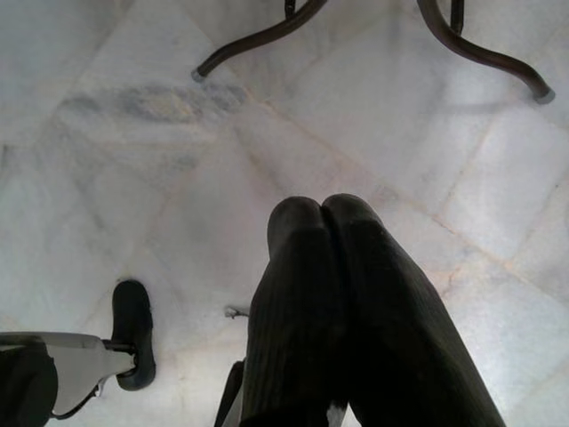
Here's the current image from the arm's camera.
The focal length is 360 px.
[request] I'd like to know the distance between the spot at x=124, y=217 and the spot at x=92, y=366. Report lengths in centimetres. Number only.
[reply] 29.2
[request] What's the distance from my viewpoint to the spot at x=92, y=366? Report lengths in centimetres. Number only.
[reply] 47.0
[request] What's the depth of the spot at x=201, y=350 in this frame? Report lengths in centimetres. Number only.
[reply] 64.7
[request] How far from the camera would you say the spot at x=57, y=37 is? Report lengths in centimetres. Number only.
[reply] 75.6
